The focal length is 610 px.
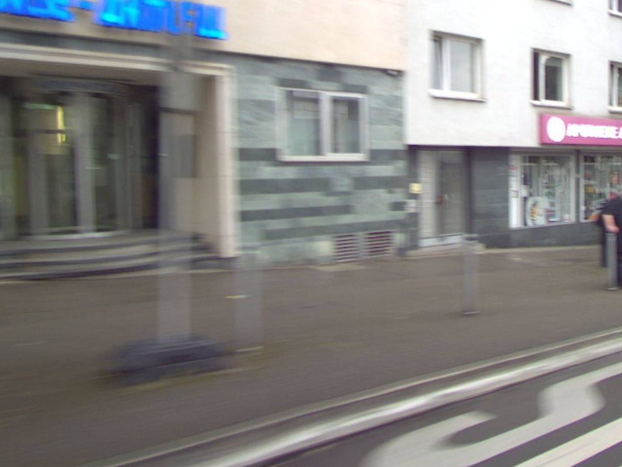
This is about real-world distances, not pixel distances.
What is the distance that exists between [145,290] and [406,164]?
20.3 ft

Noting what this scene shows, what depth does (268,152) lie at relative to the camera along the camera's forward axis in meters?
11.0

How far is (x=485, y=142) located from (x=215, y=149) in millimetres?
6449

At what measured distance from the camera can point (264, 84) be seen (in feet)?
35.8

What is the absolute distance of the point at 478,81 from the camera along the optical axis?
45.5ft

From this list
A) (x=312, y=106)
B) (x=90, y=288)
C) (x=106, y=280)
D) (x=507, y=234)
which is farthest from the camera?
(x=507, y=234)

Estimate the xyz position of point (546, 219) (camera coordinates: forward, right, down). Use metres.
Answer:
(16.31, 6.48, -0.35)

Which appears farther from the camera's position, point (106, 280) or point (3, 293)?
point (106, 280)

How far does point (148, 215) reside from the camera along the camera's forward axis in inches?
486

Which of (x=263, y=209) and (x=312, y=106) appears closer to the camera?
(x=263, y=209)

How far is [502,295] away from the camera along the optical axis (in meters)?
7.94

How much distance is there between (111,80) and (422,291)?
6476 millimetres

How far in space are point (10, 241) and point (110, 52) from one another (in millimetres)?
3565

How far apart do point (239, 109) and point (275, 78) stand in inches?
35.5

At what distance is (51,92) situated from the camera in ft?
35.1

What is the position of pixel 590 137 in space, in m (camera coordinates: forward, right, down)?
(15.65, 7.51, -2.46)

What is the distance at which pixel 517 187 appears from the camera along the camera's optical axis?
51.1 ft

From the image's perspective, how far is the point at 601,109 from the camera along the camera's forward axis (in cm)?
1612

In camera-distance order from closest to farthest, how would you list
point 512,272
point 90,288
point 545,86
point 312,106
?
point 90,288 < point 512,272 < point 312,106 < point 545,86

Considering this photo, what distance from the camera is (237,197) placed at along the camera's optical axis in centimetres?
1082

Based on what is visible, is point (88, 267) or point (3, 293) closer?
point (3, 293)

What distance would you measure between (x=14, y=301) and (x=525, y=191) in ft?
40.4

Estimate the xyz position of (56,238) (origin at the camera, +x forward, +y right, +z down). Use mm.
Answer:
(10798, -4187, 61)
